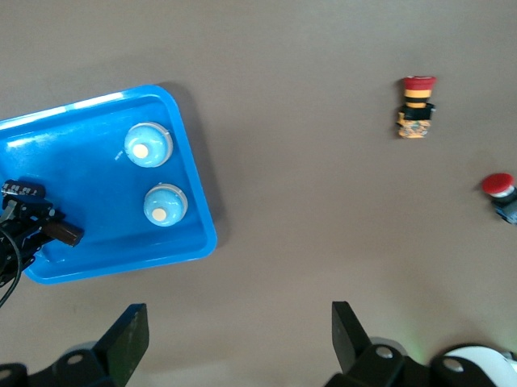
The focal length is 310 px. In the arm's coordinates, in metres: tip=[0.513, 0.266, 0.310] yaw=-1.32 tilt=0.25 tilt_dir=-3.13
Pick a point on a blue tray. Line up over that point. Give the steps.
Blue tray: at (65, 148)
Going straight down, the gripper lands at: (263, 159)
Error right in the image: about -0.292 m
Error up in the image: about 0.017 m
Image right, in the arm's axes = (cos(yaw), sin(yaw)) = (cos(-1.32), sin(-1.32)) = (0.248, -0.969)
Image up, in the arm's axes = (-sin(yaw), cos(yaw)) = (0.969, 0.248)
Move = error right * image right + error up * image up = -0.292 * (0.248, -0.969) + 0.017 * (0.969, 0.248) = (-0.056, 0.287) m
New position = tip + move = (0.513, 0.266) + (-0.056, 0.287) = (0.457, 0.553) m
Distance to move = sqrt((-0.056)^2 + 0.287^2) = 0.292 m
Lined up before moving (within 0.02 m)? 0.292 >= 0.02, so no
